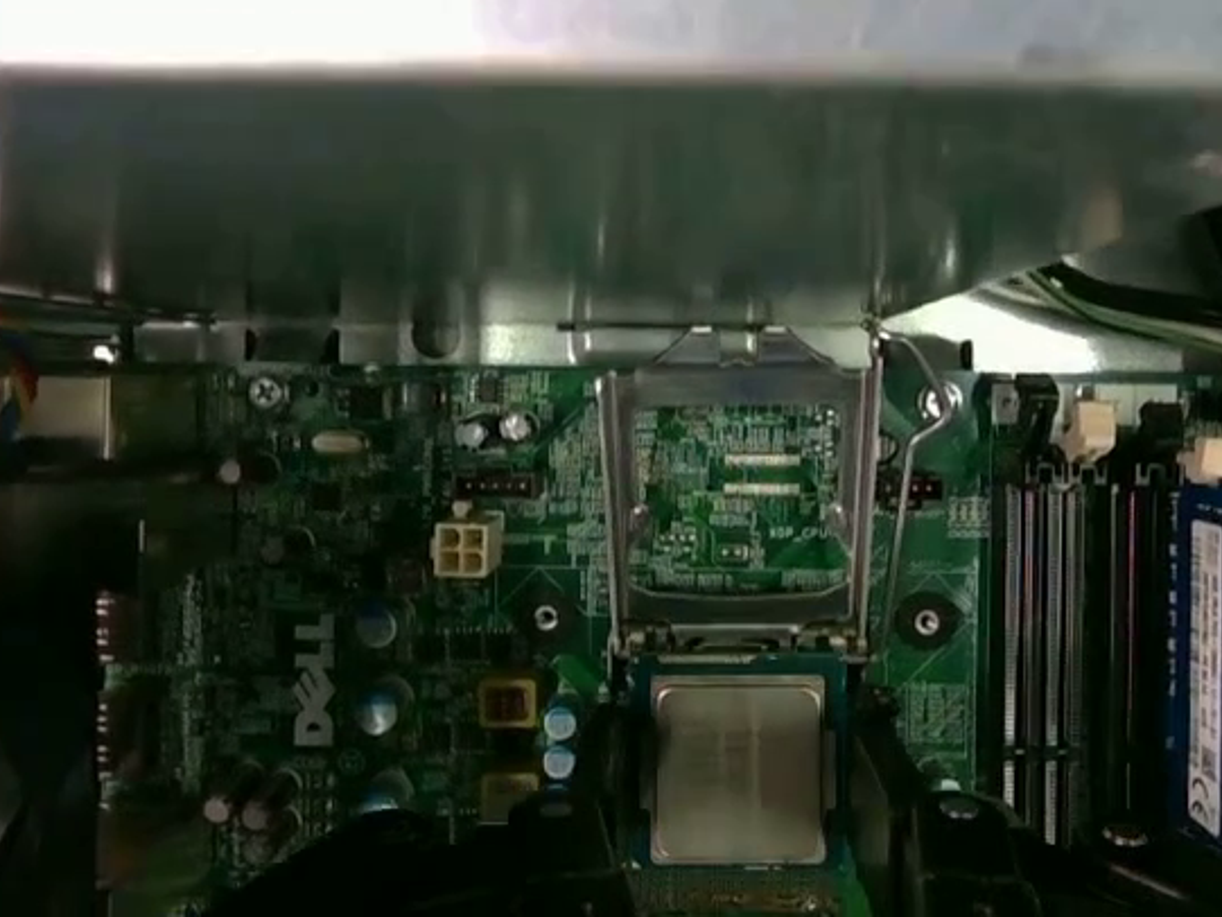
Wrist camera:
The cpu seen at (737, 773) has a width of 3 cm.
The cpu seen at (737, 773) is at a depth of 15 cm.
